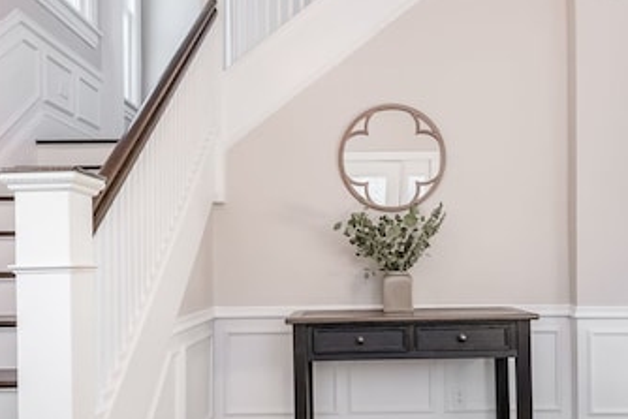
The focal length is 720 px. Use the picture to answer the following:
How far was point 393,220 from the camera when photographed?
12.1 feet

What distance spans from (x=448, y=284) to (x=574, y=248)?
0.67 meters

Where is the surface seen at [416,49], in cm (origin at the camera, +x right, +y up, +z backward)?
(55, 84, -390)

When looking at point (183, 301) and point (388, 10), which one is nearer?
point (183, 301)

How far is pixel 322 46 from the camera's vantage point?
3.90 m

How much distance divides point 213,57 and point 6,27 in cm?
102

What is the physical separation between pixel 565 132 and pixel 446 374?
4.66ft

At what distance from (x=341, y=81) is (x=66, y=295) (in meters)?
2.48

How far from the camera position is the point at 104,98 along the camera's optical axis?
5.01 meters

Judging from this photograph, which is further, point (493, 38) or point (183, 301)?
point (493, 38)

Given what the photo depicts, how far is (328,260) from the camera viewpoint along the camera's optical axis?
3822 mm

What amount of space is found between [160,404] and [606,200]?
2.42m

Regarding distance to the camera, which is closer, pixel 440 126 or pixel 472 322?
pixel 472 322

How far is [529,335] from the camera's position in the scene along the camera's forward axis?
3187mm

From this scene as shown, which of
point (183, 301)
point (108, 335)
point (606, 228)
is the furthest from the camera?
point (606, 228)

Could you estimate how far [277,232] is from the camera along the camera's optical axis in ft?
12.7

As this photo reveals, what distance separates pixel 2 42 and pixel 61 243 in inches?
92.9

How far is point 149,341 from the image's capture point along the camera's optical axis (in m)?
2.51

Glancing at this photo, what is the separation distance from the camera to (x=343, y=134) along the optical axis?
3.88 meters

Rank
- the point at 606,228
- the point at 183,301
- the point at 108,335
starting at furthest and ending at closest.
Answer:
1. the point at 606,228
2. the point at 183,301
3. the point at 108,335

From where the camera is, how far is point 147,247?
2570 mm

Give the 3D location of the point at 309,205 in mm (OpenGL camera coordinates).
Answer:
(-22, 15, -3859)

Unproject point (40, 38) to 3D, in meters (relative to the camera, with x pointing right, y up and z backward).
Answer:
(-1.48, 0.92, -4.08)
